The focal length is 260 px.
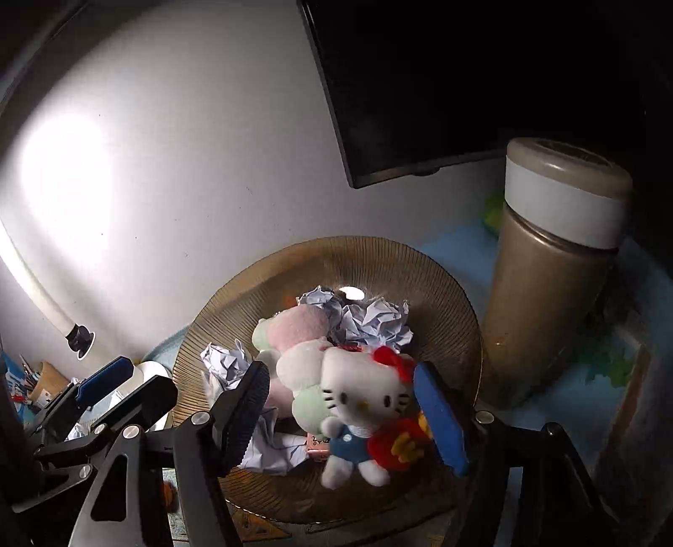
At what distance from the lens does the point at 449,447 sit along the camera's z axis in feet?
0.224

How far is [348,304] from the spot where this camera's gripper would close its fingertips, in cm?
14.8

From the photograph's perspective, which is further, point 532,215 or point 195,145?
point 195,145

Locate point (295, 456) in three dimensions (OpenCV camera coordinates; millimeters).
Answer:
(-36, 126, 178)

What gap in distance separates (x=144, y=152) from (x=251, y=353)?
0.253 m

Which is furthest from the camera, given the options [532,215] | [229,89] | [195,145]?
[195,145]

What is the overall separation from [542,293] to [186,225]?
313 mm

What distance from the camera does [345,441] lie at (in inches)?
5.48

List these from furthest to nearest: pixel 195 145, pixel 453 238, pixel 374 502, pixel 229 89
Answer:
pixel 453 238 > pixel 195 145 > pixel 229 89 > pixel 374 502

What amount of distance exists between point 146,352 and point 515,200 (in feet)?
1.544

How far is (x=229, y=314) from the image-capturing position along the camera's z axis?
279 millimetres

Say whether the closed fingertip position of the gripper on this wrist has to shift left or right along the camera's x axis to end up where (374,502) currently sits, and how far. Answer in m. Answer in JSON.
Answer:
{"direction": "right", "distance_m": 0.019}

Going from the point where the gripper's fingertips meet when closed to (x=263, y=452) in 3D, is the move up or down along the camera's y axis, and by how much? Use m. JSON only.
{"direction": "down", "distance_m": 0.079}

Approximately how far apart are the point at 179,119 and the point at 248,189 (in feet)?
0.367

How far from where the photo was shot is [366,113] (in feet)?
0.427

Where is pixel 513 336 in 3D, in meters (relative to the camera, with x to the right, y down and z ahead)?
(0.102, 0.023, 0.127)

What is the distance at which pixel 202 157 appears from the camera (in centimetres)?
20.4

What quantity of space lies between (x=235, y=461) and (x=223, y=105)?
0.272 meters

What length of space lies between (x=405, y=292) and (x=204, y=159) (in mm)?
243

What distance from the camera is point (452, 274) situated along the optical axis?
31.1cm

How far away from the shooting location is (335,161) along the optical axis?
0.826 ft

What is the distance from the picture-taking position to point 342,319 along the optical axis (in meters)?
0.249

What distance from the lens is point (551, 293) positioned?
0.092 meters

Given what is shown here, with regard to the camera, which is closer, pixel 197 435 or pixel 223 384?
pixel 197 435

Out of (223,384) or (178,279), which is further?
(178,279)

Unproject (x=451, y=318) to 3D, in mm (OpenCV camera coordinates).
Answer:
(91, 16, 198)

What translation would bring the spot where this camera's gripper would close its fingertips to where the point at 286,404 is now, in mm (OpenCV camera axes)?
(-44, 49, 64)
